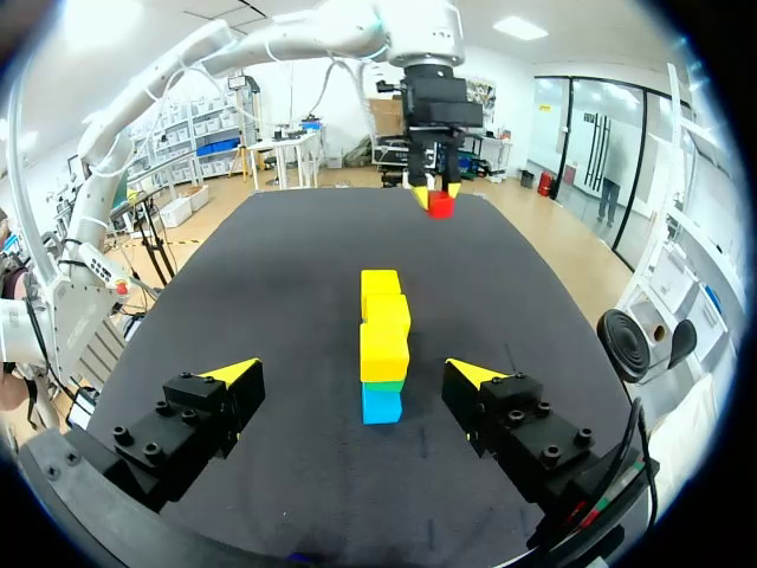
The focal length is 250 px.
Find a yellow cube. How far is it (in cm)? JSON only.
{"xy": [385, 355], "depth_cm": 14.9}
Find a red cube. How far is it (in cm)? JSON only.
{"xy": [440, 201], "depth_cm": 31.3}
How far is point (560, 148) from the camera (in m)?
2.825
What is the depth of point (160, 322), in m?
0.265
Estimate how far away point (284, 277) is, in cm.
35.1
